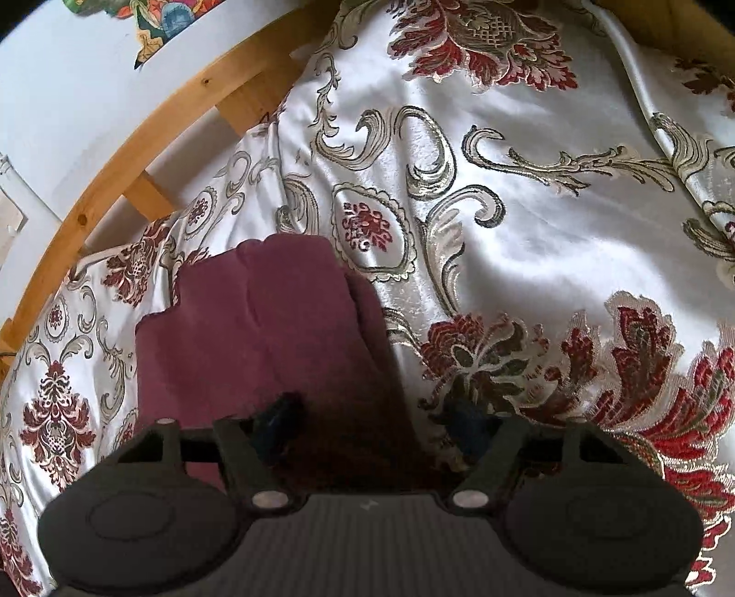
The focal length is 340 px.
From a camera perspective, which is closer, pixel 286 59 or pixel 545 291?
pixel 545 291

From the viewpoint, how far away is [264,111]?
0.392 meters

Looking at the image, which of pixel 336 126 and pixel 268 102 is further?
pixel 268 102

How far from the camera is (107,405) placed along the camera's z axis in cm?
32.6

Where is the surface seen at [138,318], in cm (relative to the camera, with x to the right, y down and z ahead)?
(-30.3, 0.1, 37.0)

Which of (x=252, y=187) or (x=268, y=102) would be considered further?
(x=268, y=102)

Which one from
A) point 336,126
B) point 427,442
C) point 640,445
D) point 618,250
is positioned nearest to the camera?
point 640,445

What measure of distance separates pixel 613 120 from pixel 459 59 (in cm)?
11.5

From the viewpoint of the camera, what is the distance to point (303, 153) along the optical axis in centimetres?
27.1

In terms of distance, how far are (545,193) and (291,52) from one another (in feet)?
1.309

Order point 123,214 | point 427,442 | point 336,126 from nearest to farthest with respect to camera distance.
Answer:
point 427,442 → point 336,126 → point 123,214

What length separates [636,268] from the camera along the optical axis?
110mm

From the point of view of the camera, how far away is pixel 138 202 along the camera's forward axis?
41.0cm

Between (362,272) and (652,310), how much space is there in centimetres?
16.4

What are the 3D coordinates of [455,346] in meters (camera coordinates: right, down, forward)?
(0.044, 0.015, 0.174)

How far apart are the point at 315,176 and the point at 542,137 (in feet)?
0.572

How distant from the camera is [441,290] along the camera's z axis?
0.187 meters

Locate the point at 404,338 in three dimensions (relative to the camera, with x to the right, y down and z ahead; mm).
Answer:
(19, 12, 190)

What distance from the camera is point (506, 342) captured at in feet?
0.510

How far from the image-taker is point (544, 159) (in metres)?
0.162

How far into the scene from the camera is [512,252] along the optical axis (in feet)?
0.516

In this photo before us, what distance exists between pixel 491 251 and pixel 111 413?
43.3 cm

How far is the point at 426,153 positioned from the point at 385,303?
3.83 inches
